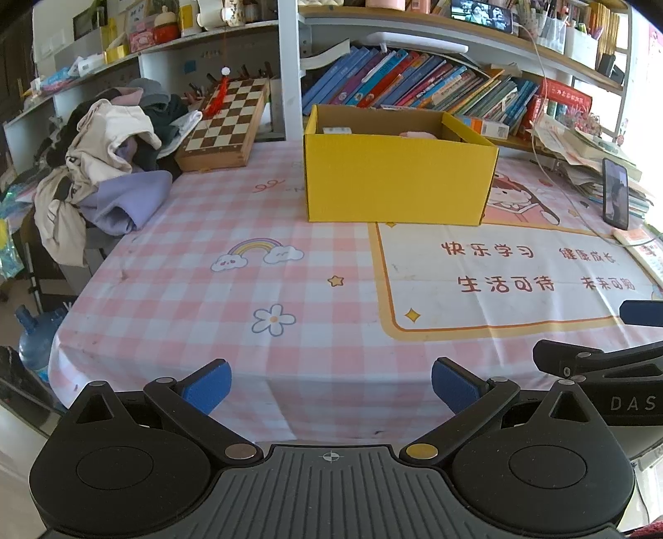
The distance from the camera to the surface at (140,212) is 39 cm.
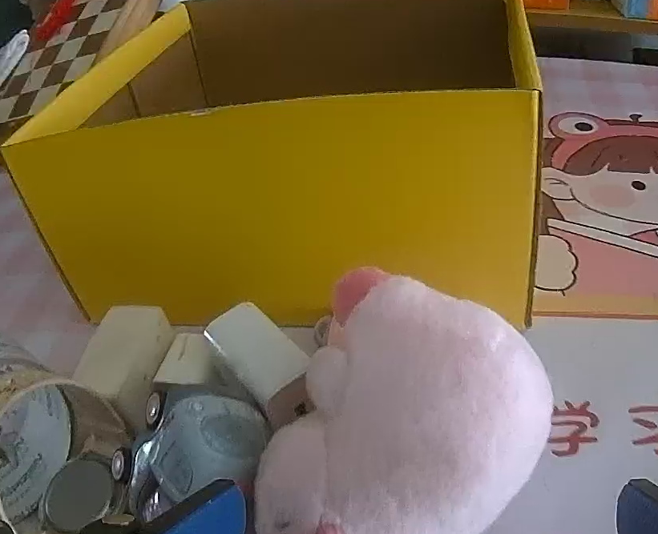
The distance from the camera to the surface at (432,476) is 16 cm.
